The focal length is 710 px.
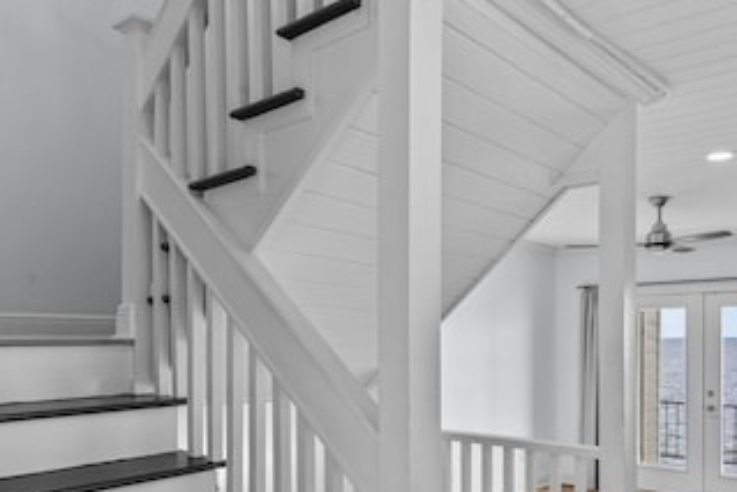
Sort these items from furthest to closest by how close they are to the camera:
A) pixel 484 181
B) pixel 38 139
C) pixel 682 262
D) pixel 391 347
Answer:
1. pixel 682 262
2. pixel 38 139
3. pixel 484 181
4. pixel 391 347

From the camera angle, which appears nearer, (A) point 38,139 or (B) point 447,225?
(B) point 447,225

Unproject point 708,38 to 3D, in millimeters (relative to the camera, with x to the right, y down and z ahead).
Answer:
(1031, -623, 2122)

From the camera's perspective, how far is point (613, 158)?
251cm

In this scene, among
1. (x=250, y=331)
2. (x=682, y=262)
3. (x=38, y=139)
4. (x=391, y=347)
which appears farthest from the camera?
(x=682, y=262)

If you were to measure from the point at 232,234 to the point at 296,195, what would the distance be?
288 mm

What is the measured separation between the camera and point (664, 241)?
162 inches

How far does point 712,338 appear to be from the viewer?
612 cm

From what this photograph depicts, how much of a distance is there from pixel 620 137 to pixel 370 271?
1.02m

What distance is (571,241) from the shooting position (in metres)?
6.74

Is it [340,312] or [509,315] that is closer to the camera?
[340,312]

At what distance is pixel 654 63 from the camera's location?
234cm

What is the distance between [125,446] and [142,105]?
3.91 feet

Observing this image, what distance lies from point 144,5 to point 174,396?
2.18 metres

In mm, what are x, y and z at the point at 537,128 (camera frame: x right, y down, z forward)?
(574, -389, 2385)

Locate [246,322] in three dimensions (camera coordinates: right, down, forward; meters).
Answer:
(-0.34, 0.22, 2.04)

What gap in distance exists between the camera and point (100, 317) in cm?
336

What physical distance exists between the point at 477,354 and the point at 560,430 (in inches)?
62.3

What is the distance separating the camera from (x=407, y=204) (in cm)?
164

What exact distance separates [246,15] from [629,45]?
1.18 m

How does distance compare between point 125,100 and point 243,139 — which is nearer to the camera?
point 243,139

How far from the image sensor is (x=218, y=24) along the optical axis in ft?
7.78

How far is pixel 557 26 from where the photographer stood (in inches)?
80.3
